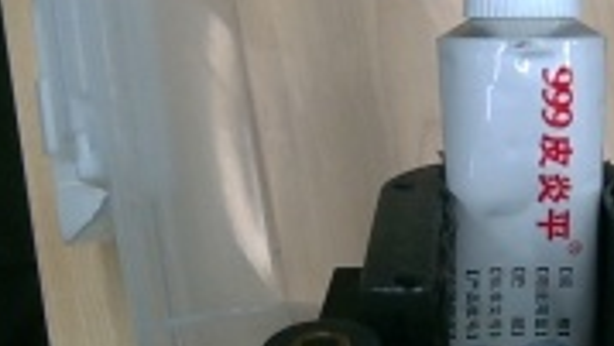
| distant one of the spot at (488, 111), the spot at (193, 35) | spot at (193, 35) |
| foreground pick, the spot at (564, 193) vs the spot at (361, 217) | spot at (564, 193) |
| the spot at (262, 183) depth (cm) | 24.3 |
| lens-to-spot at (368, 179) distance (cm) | 23.7 |
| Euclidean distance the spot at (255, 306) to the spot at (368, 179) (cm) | 5.2 |
